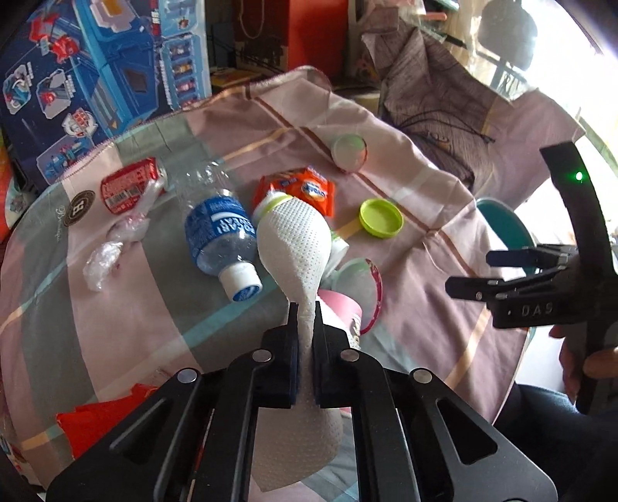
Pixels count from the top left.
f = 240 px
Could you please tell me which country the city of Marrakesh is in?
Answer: Morocco.
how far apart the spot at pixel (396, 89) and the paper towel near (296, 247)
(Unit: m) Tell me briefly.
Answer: Looks like 0.622 m.
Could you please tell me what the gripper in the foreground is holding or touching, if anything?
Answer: The gripper is holding a crumpled piece of white, textured paper or cloth.
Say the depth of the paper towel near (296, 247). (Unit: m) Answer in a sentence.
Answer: It's 0.125 m away.
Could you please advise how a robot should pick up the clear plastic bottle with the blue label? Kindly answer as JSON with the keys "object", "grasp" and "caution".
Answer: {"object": "clear plastic bottle with a blue label", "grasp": "close the jaws gently across the sides of the bottle's body", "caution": "avoid squeezing hard, as the thin plastic may crumple"}
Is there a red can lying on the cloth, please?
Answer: Yes, there is.
